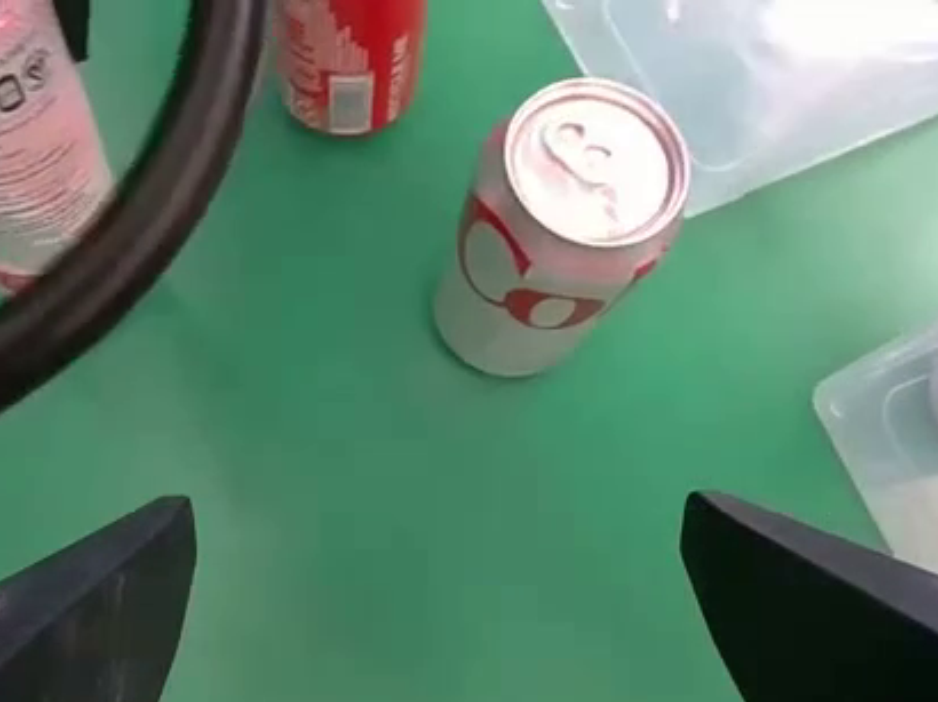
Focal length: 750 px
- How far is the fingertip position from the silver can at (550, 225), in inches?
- I estimate 5.0 inches.
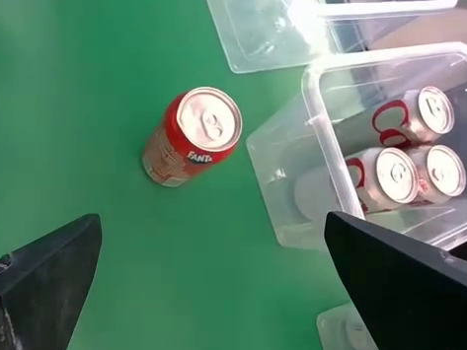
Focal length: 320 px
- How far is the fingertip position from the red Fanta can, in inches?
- I estimate 5.8 inches.
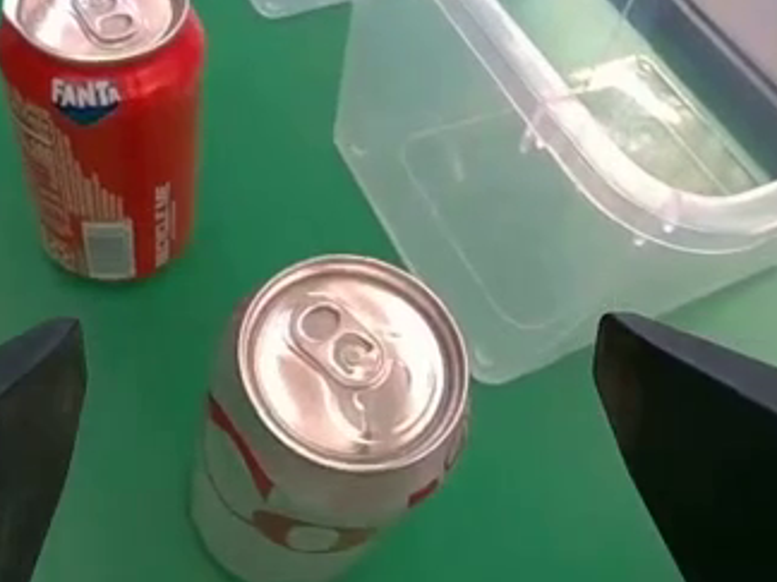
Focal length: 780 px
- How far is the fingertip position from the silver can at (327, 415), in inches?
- I estimate 2.7 inches.
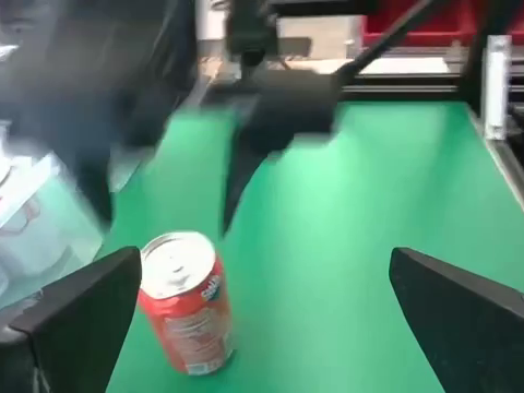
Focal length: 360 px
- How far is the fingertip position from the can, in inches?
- I estimate 5.1 inches.
